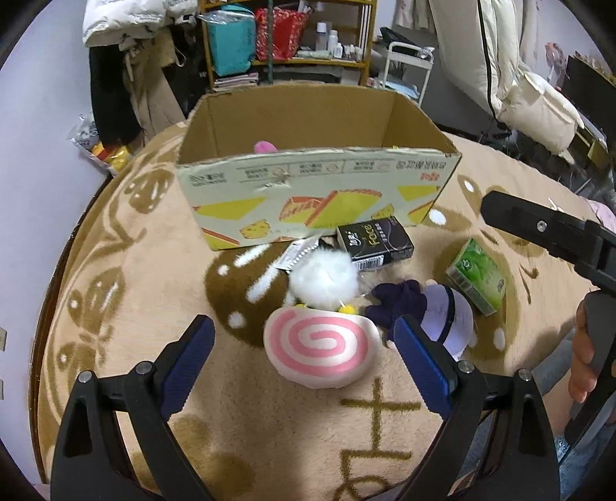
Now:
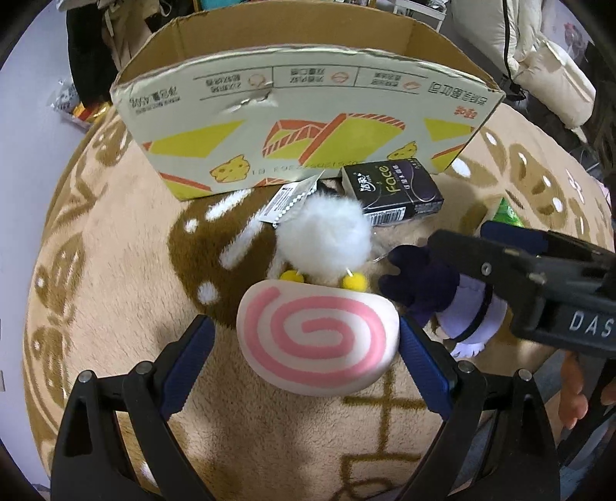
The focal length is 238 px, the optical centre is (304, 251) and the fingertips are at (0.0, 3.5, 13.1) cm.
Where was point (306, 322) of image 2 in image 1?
[314, 333]
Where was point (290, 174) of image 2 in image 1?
[298, 233]
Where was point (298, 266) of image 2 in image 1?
[305, 301]
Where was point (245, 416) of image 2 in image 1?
[262, 415]
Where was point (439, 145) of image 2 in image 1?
[412, 204]
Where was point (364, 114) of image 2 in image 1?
[350, 189]
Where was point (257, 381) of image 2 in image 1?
[273, 387]
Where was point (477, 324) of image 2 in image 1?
[444, 339]
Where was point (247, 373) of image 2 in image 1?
[265, 380]
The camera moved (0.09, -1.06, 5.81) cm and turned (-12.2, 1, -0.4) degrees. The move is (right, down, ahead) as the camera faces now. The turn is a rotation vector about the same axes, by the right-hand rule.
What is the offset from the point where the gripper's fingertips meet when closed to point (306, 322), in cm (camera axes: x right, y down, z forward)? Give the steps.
Same point in image 1: (314, 333)
Lens distortion: small
Without the rotation = (314, 333) rotated by (12.2, -1, 0.4) degrees = (309, 279)
Parallax in y = 279 − 322 = -43 px
Pixels from centre = 279 − 251 = 28 px
Depth = (focal length × move down − pixels from centre × move ahead) ÷ parallax = (238 × (-1.06) − 28 × 5.81) ÷ (-43) = (-252.28 − 162.68) ÷ (-43) = -414.96 ÷ (-43) = 9.7 cm
Right of the camera = (x − centre x) × depth ÷ focal length = (306 − 304) × 9.7 ÷ 238 = 0.1 cm
Down from the camera = (y − centre y) × depth ÷ focal length = (322 − 251) × 9.7 ÷ 238 = 2.9 cm
From the fingertips = (right, down, depth) − fingertips = (0.1, 2.9, 9.7) − (0.0, 3.5, 13.1) = (0.1, -0.6, -3.4) cm
Would closing now pinch that exact spot? maybe
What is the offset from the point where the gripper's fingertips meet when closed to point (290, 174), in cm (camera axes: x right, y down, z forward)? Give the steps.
Same point in image 1: (298, 233)
Lens distortion: small
Without the rotation = (298, 233) rotated by (12.2, -1, 0.4) degrees = (294, 180)
Parallax in y = 180 − 174 = 6 px, too small to triangulate
Estimated depth ≈ 16.5 cm
Right of the camera ≈ -1.0 cm
Down from the camera ≈ -5.6 cm
From the fingertips = (right, down, depth) − fingertips = (-1.0, -5.6, 16.5) − (0.0, 3.5, 13.1) = (-1.0, -9.1, 3.4) cm
Would closing now pinch that exact spot? no
